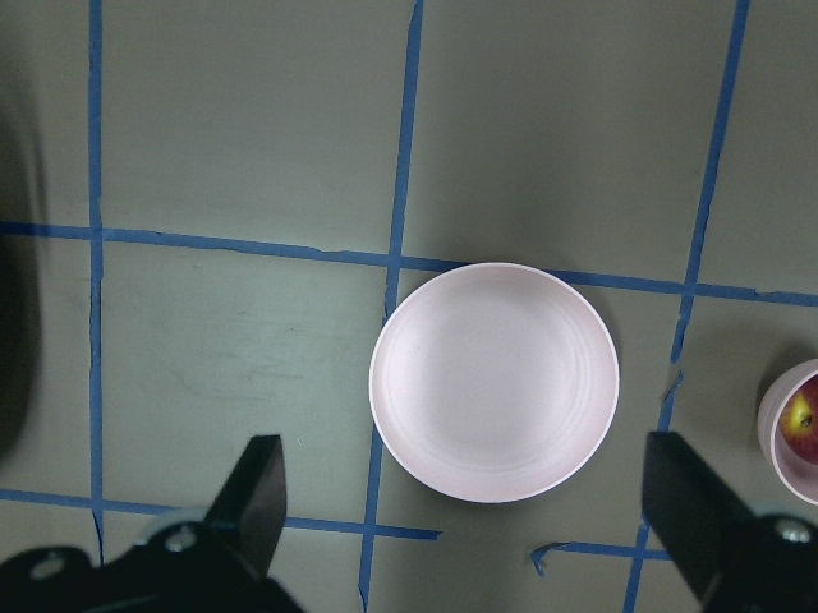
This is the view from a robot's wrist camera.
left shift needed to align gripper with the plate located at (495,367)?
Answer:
Nope.
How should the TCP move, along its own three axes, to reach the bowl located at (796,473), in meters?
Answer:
0.288 m to the right, then 0.162 m down, then 0.303 m forward.
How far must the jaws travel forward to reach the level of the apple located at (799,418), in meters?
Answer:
About 0.314 m.
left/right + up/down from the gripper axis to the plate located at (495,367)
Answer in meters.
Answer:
0.044 m to the right, then 0.081 m down.
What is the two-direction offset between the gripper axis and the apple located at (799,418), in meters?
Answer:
0.290 m to the right, then 0.119 m down.
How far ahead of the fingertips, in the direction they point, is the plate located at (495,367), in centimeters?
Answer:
About 32.6 cm.
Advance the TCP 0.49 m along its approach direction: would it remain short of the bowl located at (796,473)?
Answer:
Nope.
